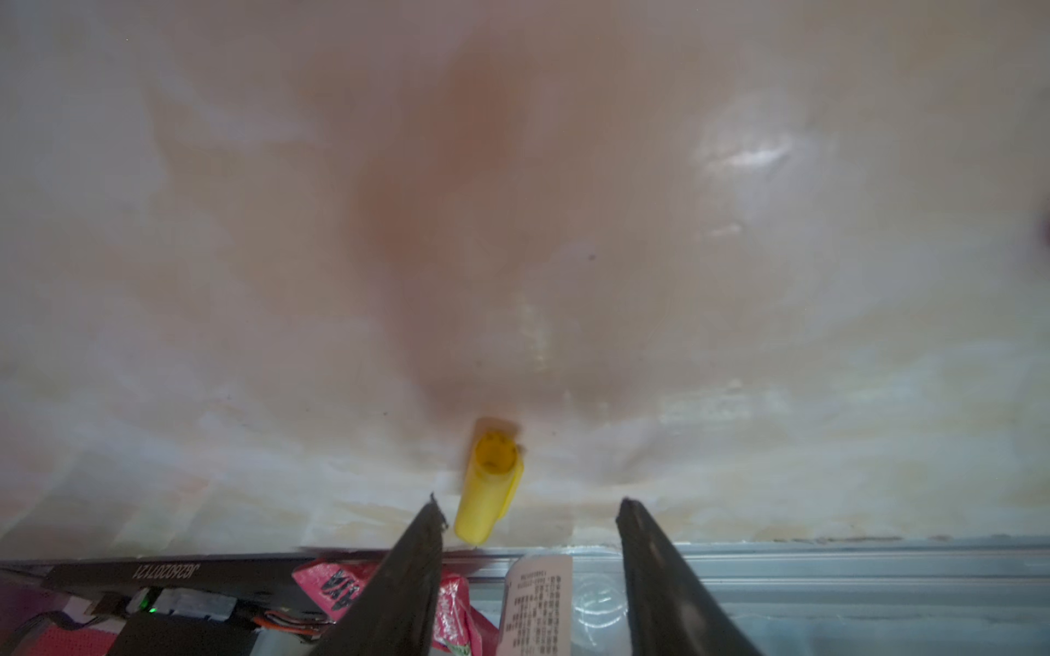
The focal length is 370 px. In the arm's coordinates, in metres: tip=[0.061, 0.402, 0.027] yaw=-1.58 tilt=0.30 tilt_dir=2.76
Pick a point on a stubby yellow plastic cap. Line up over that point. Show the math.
Stubby yellow plastic cap: pixel (488, 493)
Where the gripper would land: (530, 474)
Offset right in the picture ≈ -0.010 m
Offset up in the picture ≈ 0.007 m, after correcting for the viewing angle (in raw pixels, the point is below the landing spot)
Picture right, in the arm's axes = (cos(yaw), sin(yaw)) = (cos(-1.58), sin(-1.58)) = (-0.009, -1.000)
Picture up, in the arm's axes = (-sin(yaw), cos(yaw)) = (1.000, -0.009)
Move = offset right × picture right + offset up × picture up = -0.010 × (-0.009, -1.000) + 0.007 × (1.000, -0.009) = (0.007, 0.010) m
Target = tip + move = (0.061, 0.402) + (0.007, 0.010) = (0.068, 0.412) m
Length of the move = √(0.007² + 0.010²) = 0.012 m
Lined up before moving (within 0.02 m)? 0.012 < 0.02, so yes
